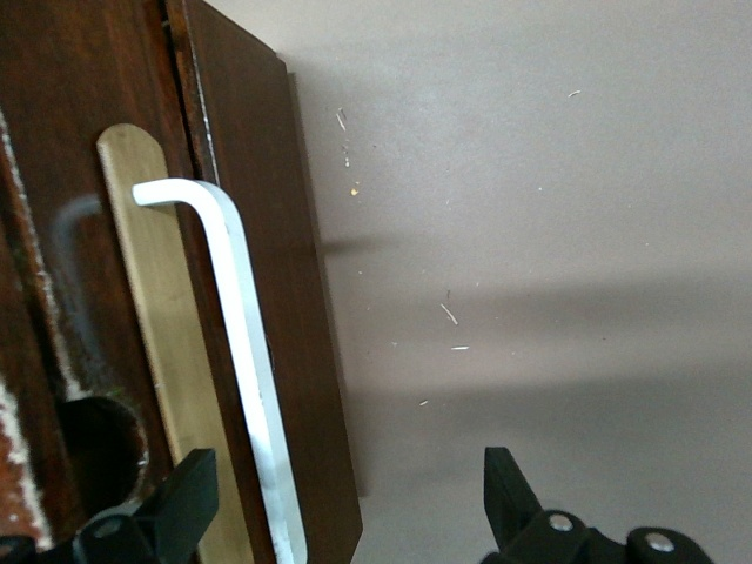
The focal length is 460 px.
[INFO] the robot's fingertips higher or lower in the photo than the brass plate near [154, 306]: Lower.
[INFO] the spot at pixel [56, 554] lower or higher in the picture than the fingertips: Lower.
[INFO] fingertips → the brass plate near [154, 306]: 3.5 in.
